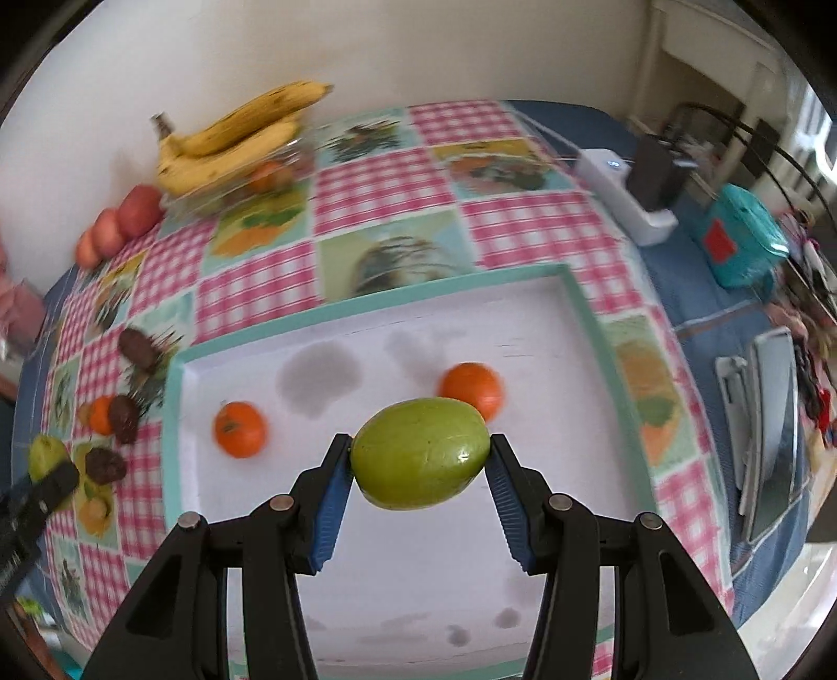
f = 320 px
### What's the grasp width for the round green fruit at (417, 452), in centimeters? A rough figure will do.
5

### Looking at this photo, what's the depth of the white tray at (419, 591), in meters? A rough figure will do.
0.15

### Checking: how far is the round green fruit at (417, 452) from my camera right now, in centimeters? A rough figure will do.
10

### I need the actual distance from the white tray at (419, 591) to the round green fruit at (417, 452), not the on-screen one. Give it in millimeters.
113

